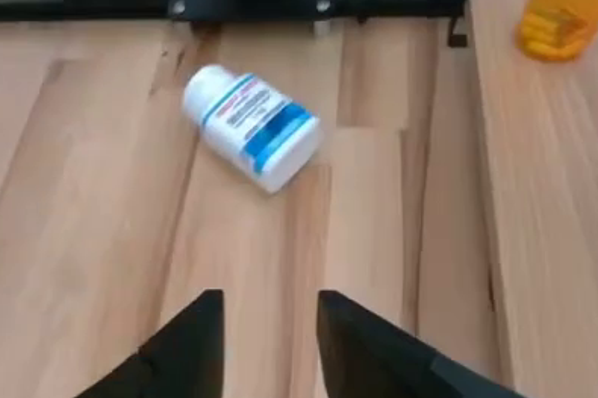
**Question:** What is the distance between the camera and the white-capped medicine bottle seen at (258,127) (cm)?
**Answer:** ~29.1 cm

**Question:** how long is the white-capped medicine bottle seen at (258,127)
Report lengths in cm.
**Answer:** ~9.0 cm

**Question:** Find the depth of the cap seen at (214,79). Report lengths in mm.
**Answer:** ~312 mm

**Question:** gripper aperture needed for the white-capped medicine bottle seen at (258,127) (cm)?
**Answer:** ~5.1 cm

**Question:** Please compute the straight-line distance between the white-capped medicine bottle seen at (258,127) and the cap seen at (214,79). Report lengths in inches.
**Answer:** ~1.9 in

